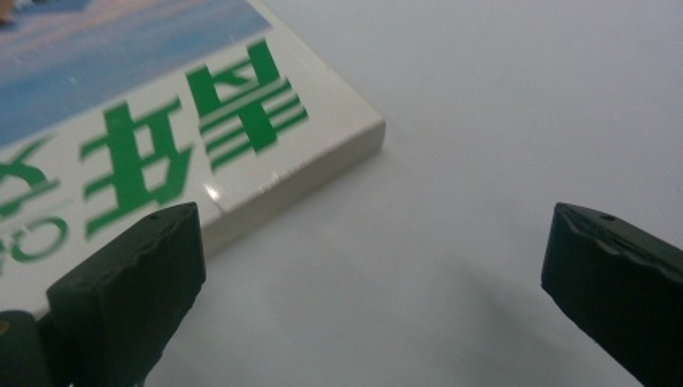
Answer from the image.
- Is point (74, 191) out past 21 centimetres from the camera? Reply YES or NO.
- NO
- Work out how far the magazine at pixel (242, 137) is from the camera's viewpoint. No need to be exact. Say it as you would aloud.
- Twelve centimetres
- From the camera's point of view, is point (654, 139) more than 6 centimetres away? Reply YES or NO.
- YES
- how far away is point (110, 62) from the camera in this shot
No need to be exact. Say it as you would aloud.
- Fifteen centimetres
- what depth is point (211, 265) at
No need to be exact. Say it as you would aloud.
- Twelve centimetres
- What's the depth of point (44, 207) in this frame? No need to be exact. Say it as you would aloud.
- Eleven centimetres
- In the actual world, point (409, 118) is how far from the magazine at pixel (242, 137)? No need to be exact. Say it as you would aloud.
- Seven centimetres
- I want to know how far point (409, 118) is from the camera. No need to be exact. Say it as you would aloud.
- Fifteen centimetres
